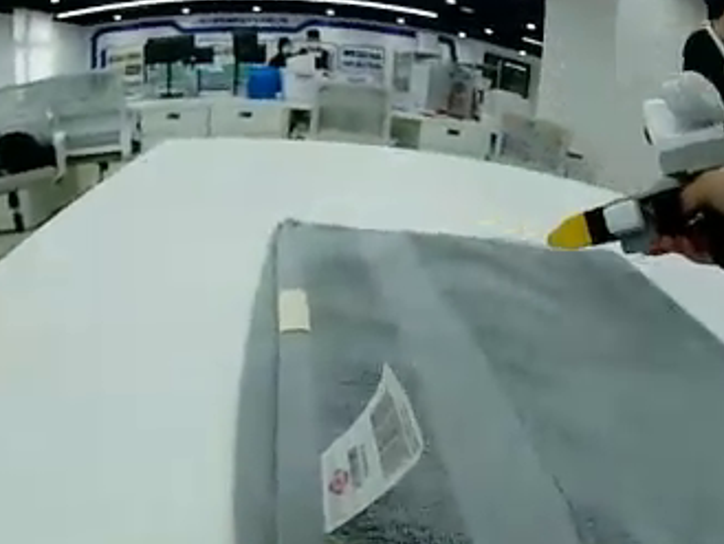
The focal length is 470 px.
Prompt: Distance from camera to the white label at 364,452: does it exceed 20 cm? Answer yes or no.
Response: No.

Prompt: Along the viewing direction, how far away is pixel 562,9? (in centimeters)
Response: 338.3

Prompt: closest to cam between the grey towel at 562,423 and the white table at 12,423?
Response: white table

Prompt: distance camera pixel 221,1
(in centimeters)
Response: 554.2

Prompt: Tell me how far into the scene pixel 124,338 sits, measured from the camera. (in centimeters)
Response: 20.9

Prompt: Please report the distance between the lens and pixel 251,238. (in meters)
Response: 0.360

